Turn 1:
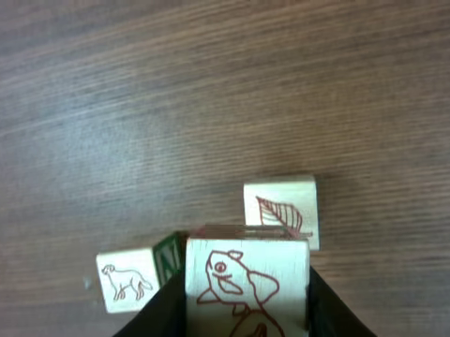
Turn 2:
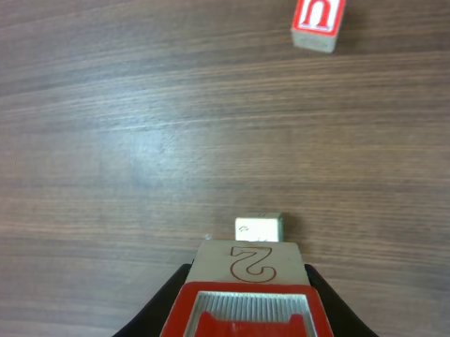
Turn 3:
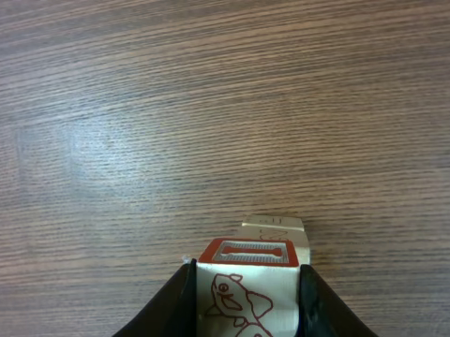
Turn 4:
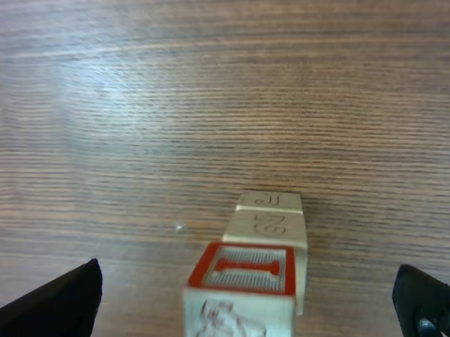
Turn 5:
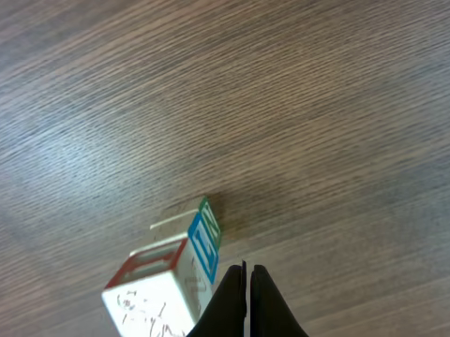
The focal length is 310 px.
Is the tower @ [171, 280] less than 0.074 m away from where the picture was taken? Nope
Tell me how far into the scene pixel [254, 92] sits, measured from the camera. 0.185 m, roughly.
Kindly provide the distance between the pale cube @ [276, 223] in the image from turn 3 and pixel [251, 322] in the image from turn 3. Looks like 0.076 m.
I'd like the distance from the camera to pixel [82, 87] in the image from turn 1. The depth is 0.181 m.
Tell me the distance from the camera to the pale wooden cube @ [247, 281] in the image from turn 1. The depth is 0.074 m.
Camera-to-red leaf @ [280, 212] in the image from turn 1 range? That's 0.129 m.
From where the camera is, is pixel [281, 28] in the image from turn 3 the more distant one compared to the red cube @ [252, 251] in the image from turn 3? Yep
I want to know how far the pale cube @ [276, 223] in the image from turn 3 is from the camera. It's roughly 0.157 m from the lens.
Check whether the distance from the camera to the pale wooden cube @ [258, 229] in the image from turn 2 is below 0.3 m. Yep
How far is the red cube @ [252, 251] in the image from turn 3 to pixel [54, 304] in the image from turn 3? approx 0.168 m
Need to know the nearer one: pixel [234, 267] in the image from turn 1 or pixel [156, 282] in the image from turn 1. Looks like pixel [234, 267] in the image from turn 1.
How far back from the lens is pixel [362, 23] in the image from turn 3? Somewhere near 0.164 m.
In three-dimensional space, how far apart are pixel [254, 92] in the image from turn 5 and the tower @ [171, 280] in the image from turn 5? roughly 0.119 m
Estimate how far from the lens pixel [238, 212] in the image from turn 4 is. I'd say 0.131 m.
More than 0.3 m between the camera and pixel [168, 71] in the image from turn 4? Nope
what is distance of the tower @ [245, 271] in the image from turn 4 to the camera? Approximately 0.088 m.
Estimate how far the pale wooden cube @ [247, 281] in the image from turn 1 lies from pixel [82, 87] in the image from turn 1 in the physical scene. 0.157 m
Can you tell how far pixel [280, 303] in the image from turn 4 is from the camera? Roughly 0.076 m from the viewpoint.
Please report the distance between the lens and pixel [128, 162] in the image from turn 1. About 0.177 m from the camera.
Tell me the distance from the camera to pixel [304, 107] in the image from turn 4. Its depth is about 0.153 m.
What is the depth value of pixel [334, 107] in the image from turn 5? Approximately 0.182 m.
